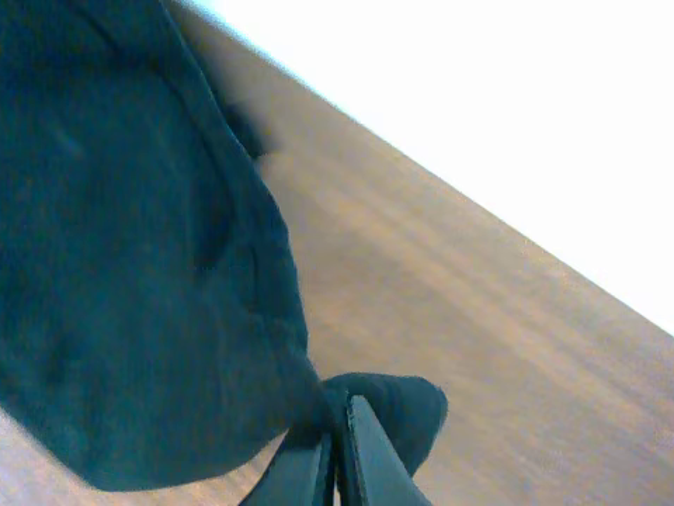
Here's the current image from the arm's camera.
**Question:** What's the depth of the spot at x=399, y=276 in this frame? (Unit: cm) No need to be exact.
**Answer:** That's 50 centimetres.

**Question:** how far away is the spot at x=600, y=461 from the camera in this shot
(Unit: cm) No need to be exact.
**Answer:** The depth is 44 centimetres.

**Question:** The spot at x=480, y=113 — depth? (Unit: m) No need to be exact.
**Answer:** Somewhere near 0.49 metres.

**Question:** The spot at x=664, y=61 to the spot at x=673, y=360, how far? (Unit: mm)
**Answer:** Somewhere around 332 millimetres.

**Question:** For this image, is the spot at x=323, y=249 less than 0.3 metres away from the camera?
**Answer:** nope

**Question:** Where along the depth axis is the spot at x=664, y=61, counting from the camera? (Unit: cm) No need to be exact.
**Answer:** About 36 centimetres from the camera.

